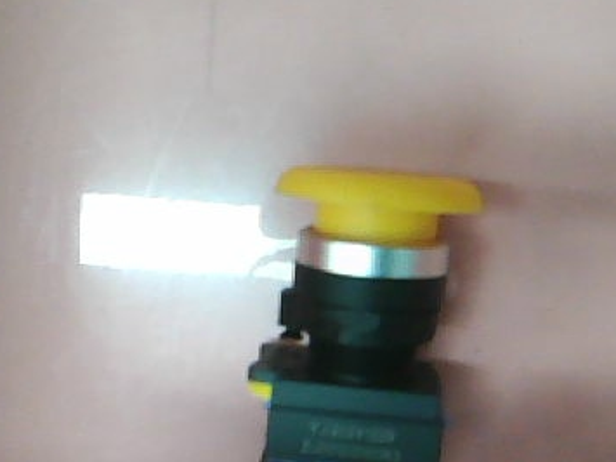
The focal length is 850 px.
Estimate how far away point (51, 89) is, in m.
0.178
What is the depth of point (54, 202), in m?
0.181
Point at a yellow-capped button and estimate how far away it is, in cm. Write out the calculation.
Pixel: (366, 205)
Edges: (375, 244), (382, 170)
Size in pixels = sqrt((382 - 375)^2 + (244 - 170)^2) = 74 px
Actual size ≈ 1.3 cm
Distance = focal length * actual size / size in pixels = 850 * 1.3 / 74 = 14.9 cm
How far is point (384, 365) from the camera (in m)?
0.157
